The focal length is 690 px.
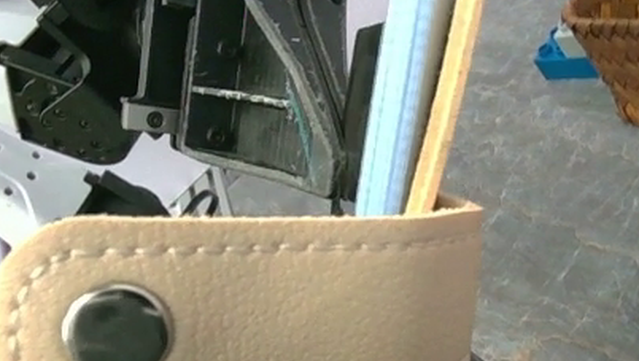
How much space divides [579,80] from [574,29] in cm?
10.4

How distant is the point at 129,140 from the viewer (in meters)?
0.36

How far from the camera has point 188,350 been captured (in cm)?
7.1

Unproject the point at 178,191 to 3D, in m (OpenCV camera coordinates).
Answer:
(-0.168, 0.015, 0.847)

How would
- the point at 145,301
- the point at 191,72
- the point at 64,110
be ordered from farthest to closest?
1. the point at 64,110
2. the point at 191,72
3. the point at 145,301

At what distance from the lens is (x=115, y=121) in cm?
35.0

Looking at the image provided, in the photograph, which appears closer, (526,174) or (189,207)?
(526,174)

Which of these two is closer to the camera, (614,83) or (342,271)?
(342,271)

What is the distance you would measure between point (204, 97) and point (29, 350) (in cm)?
17.6

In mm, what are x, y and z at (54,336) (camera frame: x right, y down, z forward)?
(-26, 15, 69)

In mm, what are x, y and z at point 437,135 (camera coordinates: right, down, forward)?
(15, -6, 88)

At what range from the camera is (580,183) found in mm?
383

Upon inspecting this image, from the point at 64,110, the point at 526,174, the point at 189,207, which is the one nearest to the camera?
the point at 64,110

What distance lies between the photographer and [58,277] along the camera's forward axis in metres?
0.07

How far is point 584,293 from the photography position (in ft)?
1.08

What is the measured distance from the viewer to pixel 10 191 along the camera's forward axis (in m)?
0.47

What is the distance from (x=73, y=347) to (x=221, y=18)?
0.19 metres

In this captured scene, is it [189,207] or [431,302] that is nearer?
[431,302]

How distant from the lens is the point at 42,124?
0.37m

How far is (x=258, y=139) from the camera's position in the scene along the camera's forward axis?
0.23 metres

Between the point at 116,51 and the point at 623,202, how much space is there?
10.55 inches

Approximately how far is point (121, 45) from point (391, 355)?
300 millimetres
